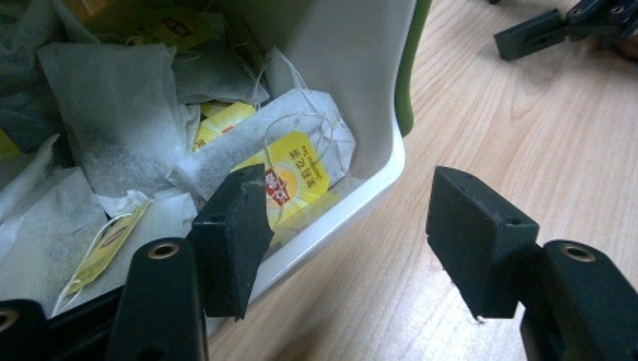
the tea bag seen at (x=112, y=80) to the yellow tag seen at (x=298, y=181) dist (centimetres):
6.9
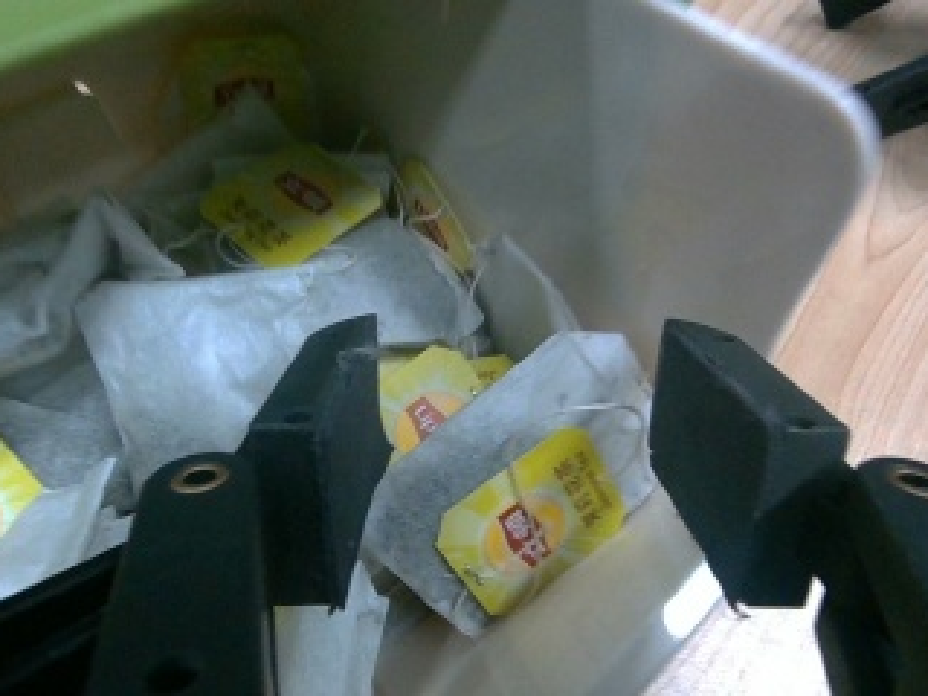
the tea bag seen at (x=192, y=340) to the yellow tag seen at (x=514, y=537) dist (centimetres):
6.2
